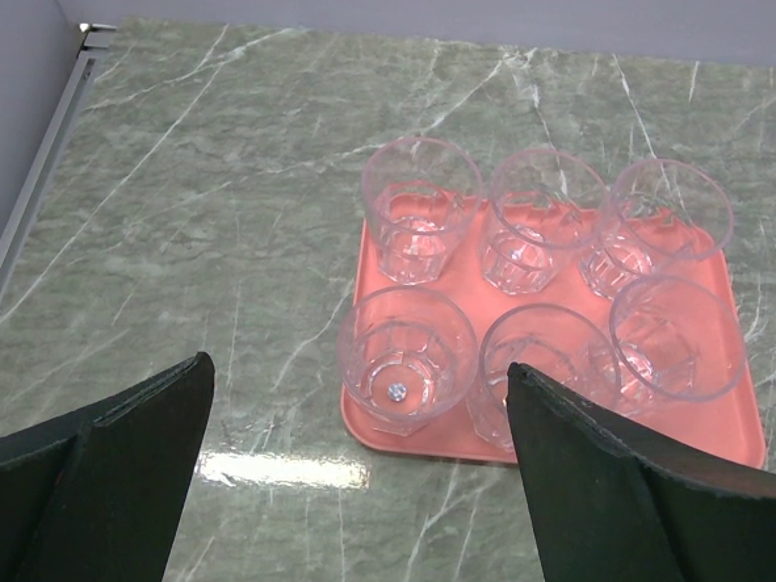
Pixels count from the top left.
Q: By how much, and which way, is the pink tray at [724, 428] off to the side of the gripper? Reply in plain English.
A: Close to 26.1 cm to the right.
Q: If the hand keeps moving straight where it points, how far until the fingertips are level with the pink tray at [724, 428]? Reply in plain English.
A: About 9.5 cm.
